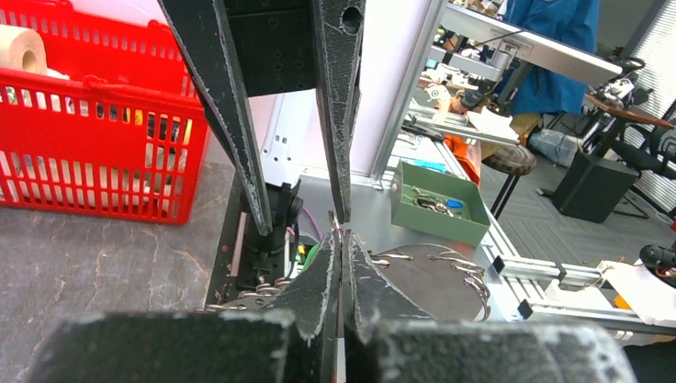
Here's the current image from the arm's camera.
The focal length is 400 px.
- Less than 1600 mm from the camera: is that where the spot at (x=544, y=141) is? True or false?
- false
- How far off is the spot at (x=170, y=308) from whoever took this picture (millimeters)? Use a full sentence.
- The distance from the camera to the spot at (x=170, y=308) is 531 mm.
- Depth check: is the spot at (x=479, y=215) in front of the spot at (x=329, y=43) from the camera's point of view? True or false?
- false
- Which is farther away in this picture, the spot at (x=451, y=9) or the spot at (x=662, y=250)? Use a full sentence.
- When the spot at (x=451, y=9) and the spot at (x=662, y=250) are compared by camera distance, the farther is the spot at (x=451, y=9).
